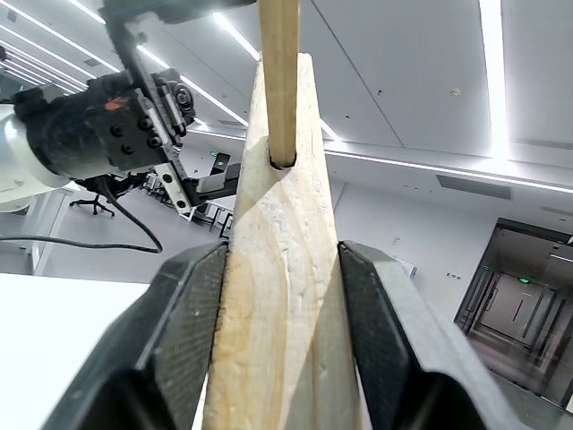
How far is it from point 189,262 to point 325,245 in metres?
0.047

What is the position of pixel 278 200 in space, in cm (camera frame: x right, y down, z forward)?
(-0.2, -1.2, 10.4)

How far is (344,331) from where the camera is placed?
81mm

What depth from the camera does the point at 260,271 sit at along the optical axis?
8.9 cm

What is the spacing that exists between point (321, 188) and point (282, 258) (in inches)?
1.39

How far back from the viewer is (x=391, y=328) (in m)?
0.058

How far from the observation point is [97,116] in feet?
0.462

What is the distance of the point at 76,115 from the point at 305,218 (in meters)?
0.143

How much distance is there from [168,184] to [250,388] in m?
0.151

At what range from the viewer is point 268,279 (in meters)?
0.088

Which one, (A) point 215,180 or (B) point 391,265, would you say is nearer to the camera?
(B) point 391,265

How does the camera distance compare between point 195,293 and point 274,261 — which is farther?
point 274,261

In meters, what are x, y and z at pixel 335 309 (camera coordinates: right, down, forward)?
(0.016, 0.024, 0.084)

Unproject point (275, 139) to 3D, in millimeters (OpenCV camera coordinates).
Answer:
(-4, -35, 105)

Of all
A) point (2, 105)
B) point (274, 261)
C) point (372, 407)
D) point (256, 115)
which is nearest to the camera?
point (372, 407)

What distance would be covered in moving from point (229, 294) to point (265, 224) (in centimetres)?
2.8

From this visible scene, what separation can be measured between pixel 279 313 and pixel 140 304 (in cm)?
3.9

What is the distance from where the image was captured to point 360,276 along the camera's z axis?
0.077 metres

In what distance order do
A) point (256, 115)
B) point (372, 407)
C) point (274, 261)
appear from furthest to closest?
1. point (256, 115)
2. point (274, 261)
3. point (372, 407)

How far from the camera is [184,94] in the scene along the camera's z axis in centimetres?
20.2

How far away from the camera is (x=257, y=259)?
9.1 centimetres

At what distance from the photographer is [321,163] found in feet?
0.382

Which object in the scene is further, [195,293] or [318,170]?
[318,170]
